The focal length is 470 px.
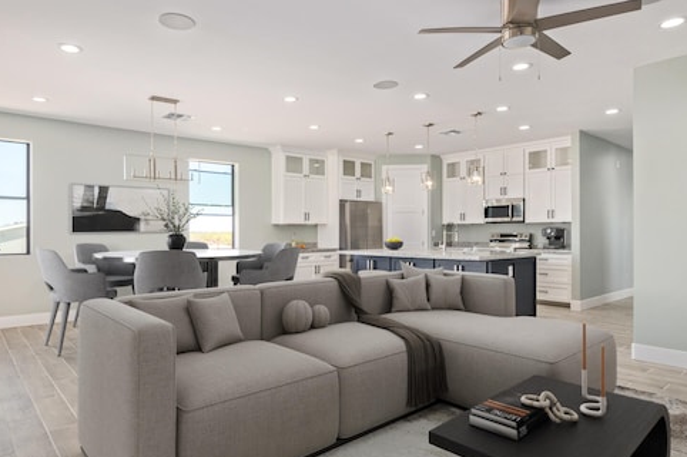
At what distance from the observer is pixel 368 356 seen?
2585mm

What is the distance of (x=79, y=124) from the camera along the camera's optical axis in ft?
19.5

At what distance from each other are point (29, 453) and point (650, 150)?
16.5 ft

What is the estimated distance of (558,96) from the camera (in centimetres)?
503

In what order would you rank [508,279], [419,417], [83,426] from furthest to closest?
[508,279], [419,417], [83,426]

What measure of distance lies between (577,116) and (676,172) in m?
2.09

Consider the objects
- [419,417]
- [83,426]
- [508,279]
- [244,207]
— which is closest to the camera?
[83,426]

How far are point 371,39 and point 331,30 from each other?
0.33 m

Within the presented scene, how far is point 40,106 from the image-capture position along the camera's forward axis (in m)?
5.11

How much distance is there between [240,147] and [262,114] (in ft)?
6.58

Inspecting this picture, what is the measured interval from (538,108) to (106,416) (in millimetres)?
5327

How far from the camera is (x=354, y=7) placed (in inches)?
116

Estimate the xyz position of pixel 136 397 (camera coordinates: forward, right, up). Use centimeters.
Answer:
(175, -79, -64)

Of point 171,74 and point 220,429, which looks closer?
point 220,429

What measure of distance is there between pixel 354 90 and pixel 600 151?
15.8ft

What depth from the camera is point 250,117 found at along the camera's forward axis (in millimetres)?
5755

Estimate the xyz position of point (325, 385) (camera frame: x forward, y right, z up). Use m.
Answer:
(2.32, -0.09, -0.77)

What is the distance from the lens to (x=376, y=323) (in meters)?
3.18

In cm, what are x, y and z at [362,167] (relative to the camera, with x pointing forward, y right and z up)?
(873, 35, 115)

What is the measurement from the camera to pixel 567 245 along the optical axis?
766 cm

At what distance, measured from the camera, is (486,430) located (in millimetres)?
1726

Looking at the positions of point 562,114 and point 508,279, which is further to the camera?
point 562,114
